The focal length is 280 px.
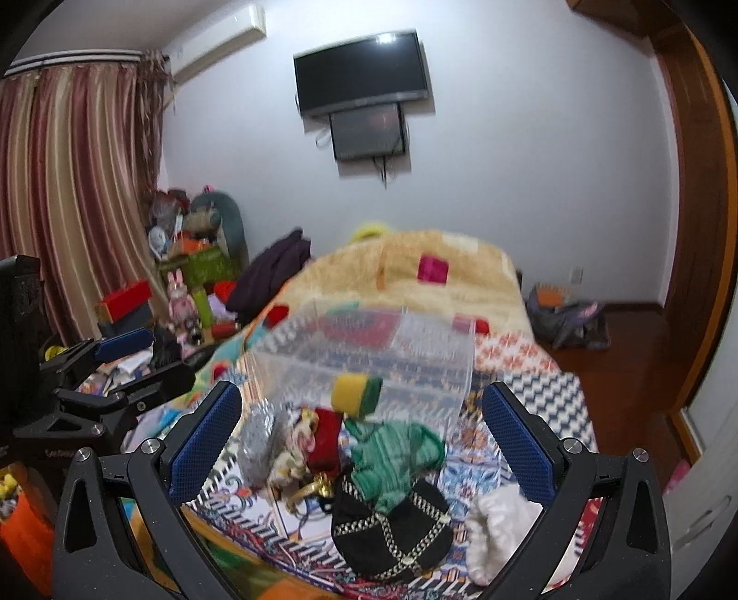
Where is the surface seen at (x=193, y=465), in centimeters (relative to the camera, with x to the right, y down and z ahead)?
(-5.0, 4.8, 6.5)

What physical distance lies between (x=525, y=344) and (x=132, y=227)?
2169 mm

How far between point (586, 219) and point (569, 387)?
150.0 centimetres

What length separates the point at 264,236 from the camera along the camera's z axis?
5.984 feet

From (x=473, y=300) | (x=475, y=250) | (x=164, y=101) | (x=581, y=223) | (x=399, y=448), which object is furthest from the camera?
(x=164, y=101)

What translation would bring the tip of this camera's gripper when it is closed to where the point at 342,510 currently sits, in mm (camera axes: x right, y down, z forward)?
(-15, 119, 47)

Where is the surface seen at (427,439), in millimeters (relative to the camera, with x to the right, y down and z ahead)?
(66, 131, 253)

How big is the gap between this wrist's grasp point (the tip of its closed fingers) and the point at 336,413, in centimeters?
11.7

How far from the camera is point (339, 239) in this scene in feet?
5.589

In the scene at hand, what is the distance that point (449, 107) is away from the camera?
3.910ft

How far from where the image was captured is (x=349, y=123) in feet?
4.268

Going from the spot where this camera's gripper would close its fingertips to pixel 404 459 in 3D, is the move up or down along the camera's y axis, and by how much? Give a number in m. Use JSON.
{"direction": "down", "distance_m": 0.086}

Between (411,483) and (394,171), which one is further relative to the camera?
(394,171)

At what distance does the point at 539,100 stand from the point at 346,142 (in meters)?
1.128

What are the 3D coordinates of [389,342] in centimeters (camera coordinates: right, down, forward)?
(5.3, 6.7, 52.7)

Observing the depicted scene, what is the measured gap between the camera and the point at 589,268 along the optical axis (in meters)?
1.332

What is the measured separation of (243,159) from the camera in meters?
1.601

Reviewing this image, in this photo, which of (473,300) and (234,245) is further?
(234,245)

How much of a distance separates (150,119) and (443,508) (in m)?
2.652

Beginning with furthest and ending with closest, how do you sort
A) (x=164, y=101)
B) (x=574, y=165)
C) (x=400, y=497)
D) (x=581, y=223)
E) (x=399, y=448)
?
(x=164, y=101) → (x=581, y=223) → (x=574, y=165) → (x=399, y=448) → (x=400, y=497)

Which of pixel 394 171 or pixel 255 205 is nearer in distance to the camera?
pixel 394 171

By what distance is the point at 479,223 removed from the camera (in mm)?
1440

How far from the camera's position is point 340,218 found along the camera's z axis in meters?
1.644

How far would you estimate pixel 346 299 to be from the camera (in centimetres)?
78.5

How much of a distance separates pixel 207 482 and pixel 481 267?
80.3 cm

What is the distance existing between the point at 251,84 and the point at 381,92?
2.972 feet

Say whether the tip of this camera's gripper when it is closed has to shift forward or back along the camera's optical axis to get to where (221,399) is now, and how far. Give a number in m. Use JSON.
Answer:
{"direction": "back", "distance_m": 0.040}
